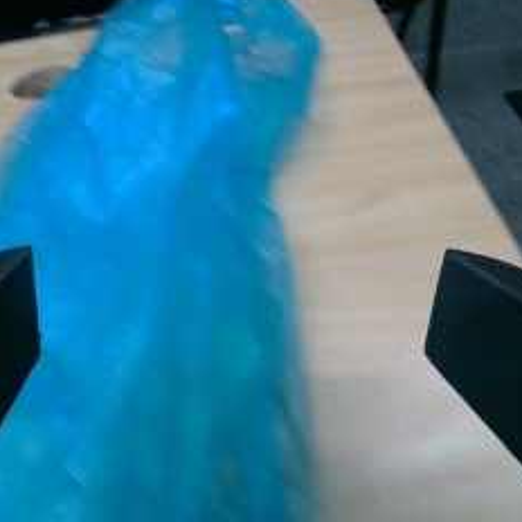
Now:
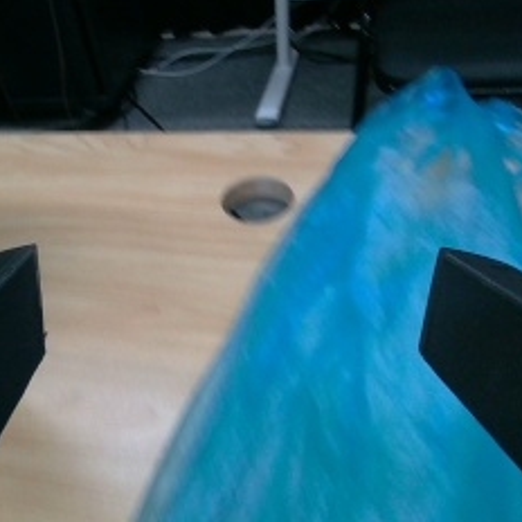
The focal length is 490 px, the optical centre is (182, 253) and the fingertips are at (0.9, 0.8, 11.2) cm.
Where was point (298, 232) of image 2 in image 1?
[54, 100]
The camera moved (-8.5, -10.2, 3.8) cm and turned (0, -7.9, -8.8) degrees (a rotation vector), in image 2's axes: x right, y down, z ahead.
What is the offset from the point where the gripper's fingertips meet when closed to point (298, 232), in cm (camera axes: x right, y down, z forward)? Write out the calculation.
Same point in image 1: (54, 100)
Lens distortion: small
Corrected for the turn = (54, 100) rotated by (0, 7.9, 8.8) degrees = (148, 91)
Shift in x = 148 − 298 = -150 px
Pixels from centre = 148 − 182 = -34 px
Depth = (focal length × move right − pixels from centre × move ahead) / shift = (490 × (-8.5) − (-34) × 3.8) / (-150) = (-4165 − (-129.2)) / (-150) = -4035.8 / (-150) = 26.9 cm
Right of the camera = (x − centre x) × depth / focal length = (298 − 182) × 26.9 / 490 = 6.4 cm
Down from the camera = (y − centre y) × depth / focal length = (232 − 253) × 26.9 / 490 = -1.2 cm
Offset = (right, down, depth) − fingertips = (6.4, -1.2, 26.9) − (0.9, 0.8, 11.2) = (5.5, -2.0, 15.7) cm
If I closed now, would that point be between the fingertips? no
